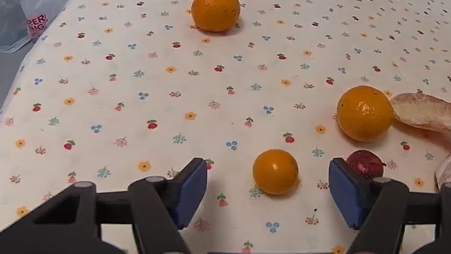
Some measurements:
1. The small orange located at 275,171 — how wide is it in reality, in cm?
around 2.6 cm
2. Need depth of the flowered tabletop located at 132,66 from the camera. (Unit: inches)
around 9.3 in
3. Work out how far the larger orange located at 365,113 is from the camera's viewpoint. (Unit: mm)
around 204 mm
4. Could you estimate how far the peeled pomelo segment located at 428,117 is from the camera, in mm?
around 220 mm
